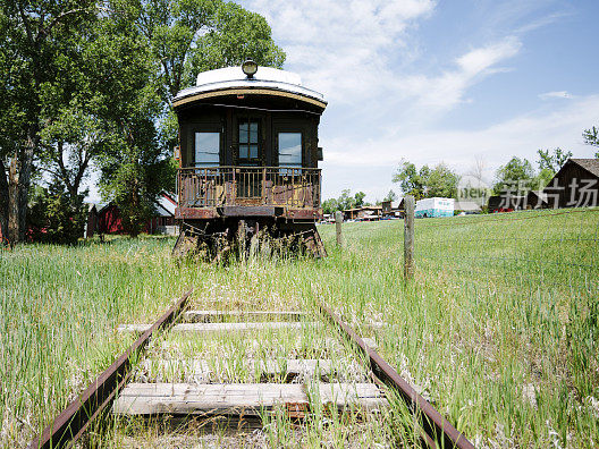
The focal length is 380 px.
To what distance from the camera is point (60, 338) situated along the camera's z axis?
9.68 ft

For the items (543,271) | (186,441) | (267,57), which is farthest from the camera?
(267,57)

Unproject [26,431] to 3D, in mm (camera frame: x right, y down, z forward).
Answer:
(-1530, 1149, 2046)

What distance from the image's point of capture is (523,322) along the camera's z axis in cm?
399

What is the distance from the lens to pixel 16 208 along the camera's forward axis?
49.5 feet

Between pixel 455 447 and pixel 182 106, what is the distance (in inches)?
369

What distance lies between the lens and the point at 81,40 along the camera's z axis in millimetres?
14960

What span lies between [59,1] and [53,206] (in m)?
13.1

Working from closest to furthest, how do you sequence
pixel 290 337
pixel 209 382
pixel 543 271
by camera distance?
1. pixel 209 382
2. pixel 290 337
3. pixel 543 271

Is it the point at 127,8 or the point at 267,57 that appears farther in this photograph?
the point at 267,57

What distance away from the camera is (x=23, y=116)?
13482 millimetres

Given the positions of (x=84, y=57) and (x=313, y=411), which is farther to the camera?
(x=84, y=57)

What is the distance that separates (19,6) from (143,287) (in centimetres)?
1644

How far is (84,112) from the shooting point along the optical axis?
14620mm

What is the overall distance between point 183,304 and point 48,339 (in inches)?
75.5

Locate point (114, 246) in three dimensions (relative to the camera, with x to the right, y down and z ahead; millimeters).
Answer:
(-6808, 786, 13192)

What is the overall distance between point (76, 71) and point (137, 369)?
15958mm

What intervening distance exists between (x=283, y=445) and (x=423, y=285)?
13.5ft

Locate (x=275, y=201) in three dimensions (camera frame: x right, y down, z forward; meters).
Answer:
(-0.68, -0.62, 9.59)

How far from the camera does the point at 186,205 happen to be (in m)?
8.56

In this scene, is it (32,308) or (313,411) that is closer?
(313,411)

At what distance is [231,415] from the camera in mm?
2411

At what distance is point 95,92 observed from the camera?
48.1 ft
